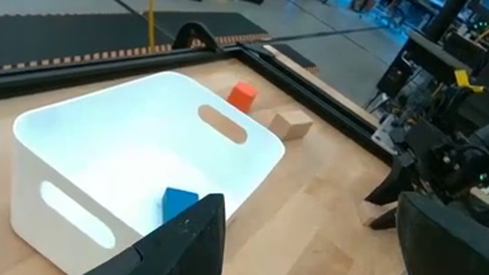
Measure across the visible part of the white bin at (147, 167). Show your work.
True size ≈ 21.1 cm
Edges: (11, 209), (250, 117)
Apparent size = √((250 − 11)² + (209 − 117)²) = 256 px
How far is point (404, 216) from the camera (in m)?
0.10
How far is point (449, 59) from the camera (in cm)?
103.9
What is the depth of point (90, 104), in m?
0.31
